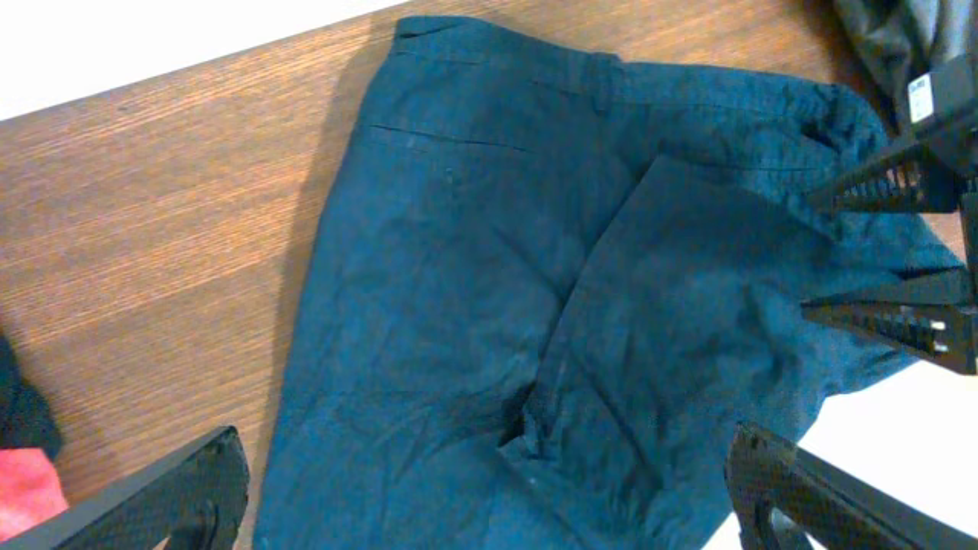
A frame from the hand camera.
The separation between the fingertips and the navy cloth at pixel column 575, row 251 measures 29.0 centimeters.
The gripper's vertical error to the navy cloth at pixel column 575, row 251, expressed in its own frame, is 7.5 centimeters down.
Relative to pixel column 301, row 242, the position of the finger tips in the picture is lower.
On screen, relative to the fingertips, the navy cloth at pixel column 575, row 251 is higher.
